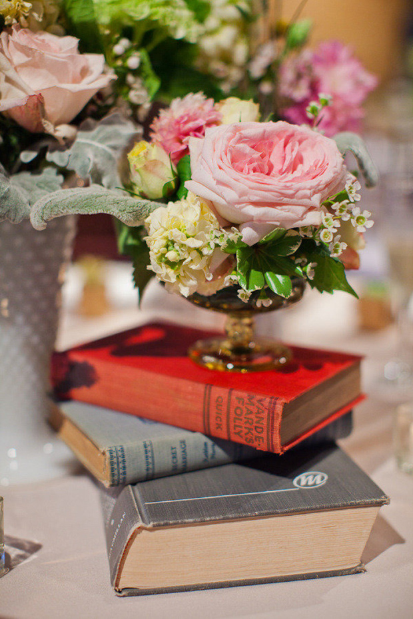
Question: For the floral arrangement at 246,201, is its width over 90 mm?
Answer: yes

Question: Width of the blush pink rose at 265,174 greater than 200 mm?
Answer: no

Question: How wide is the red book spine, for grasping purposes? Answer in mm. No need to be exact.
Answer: 34

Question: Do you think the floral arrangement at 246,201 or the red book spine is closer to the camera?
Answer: floral arrangement

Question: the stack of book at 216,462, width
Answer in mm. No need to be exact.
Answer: 247

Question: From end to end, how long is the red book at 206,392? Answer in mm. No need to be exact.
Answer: 238

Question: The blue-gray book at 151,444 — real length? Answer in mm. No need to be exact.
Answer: 215

